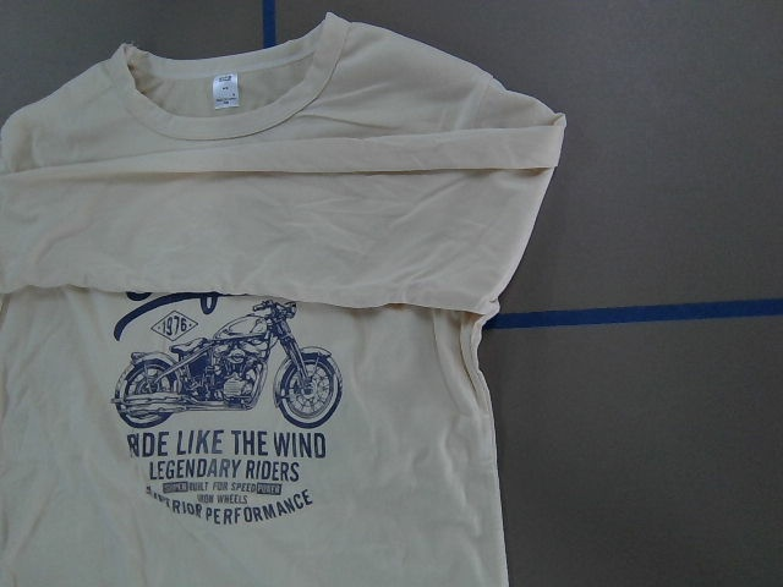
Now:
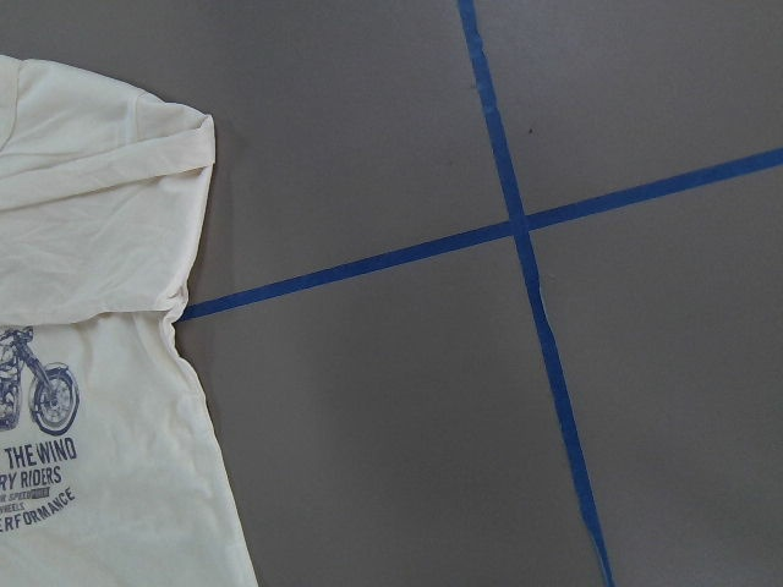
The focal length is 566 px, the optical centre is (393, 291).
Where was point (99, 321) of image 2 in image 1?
[386, 311]
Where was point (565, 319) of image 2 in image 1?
out of view
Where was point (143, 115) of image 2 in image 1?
[488, 101]
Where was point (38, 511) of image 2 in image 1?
[263, 509]
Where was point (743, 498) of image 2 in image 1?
out of view
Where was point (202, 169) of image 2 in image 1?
[543, 170]
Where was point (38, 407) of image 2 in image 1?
[285, 392]
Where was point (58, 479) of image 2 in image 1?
[294, 478]
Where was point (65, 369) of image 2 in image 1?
[326, 356]
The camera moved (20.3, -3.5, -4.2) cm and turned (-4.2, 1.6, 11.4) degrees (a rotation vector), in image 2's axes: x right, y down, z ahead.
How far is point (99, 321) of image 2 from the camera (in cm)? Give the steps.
In image 1: (386, 311)
Lens distortion: small
With the camera's turn undone = (386, 311) rotated by (4.2, -1.6, -11.4) degrees = (370, 272)
Disparity in x = 370 - 99 = 271 px
Pixels from centre = 370 - 393 = -23 px
Depth = (focal length * move right - pixels from centre * move ahead) / disparity = (566 * 20.3 - (-23) * (-4.2)) / 271 = (11489.8 - 96.6) / 271 = 11393.2 / 271 = 42.0 cm
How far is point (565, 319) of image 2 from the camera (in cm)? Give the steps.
In image 1: out of view, so can't triangulate
Estimated depth: about 36.2 cm
